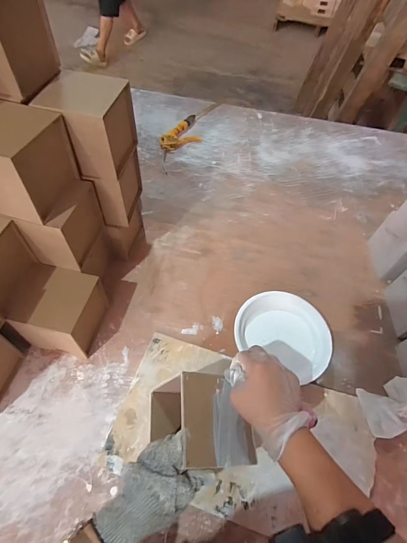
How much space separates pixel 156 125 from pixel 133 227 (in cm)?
47.9

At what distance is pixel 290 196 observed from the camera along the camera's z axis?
2.742ft

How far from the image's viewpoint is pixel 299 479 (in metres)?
0.310

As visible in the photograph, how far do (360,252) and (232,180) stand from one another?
1.265 feet

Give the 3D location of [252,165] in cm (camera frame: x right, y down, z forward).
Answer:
(14.5, -31.0, 88.2)

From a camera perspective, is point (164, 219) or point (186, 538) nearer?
point (186, 538)

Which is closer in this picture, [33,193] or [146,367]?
[33,193]

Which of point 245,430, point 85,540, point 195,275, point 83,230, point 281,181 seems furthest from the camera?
point 281,181

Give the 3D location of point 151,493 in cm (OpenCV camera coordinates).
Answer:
(-5.5, 23.4, 31.6)

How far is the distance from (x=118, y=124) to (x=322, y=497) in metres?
0.541

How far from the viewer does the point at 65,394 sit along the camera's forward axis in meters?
0.514

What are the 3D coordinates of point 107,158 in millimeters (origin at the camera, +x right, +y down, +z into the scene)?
(-149, -176, 466)

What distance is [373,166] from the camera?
91.7cm

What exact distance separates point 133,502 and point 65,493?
0.664ft

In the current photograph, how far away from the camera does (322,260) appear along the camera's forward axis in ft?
2.305

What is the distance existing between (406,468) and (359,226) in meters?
0.533

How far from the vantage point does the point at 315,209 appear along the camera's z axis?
0.805 meters

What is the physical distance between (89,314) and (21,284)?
11.7cm

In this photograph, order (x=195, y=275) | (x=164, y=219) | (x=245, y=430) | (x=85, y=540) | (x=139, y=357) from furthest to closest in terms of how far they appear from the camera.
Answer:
1. (x=164, y=219)
2. (x=195, y=275)
3. (x=139, y=357)
4. (x=245, y=430)
5. (x=85, y=540)

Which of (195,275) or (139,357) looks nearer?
(139,357)

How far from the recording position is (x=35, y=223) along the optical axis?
43.0 cm

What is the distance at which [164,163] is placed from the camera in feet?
2.852

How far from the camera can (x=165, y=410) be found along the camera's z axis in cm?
46.4
